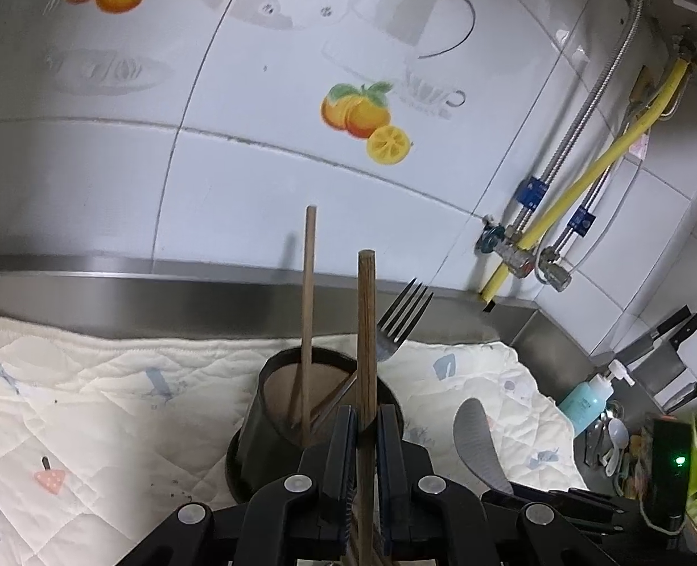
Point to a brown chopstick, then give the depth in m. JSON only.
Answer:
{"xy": [366, 360], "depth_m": 0.132}

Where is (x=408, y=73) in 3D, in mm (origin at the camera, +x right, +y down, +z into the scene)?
(48, -184, 262)

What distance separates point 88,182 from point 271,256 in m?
0.179

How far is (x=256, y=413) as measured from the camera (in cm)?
19.9

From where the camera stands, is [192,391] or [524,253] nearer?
[192,391]

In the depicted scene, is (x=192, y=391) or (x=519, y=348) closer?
(x=192, y=391)

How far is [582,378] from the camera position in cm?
52.5

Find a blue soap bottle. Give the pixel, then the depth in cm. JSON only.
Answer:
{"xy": [589, 397], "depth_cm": 46.5}

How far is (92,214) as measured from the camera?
21.3 cm

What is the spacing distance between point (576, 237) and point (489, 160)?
1.069 feet

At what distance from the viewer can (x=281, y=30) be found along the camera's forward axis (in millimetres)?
201

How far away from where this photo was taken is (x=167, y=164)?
0.226m

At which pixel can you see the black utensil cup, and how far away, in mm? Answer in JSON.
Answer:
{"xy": [259, 428], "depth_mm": 194}

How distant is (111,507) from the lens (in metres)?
0.172

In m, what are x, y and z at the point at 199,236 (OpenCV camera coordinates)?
(-0.124, -0.041, 0.274)

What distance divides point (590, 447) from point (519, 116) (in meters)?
0.588

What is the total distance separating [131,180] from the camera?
217 millimetres

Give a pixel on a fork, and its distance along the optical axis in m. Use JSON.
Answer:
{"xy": [403, 317], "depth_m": 0.269}

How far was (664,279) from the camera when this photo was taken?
0.564m

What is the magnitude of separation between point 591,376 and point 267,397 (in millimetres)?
567

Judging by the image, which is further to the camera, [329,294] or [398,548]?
[329,294]

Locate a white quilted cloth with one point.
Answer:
(55, 412)
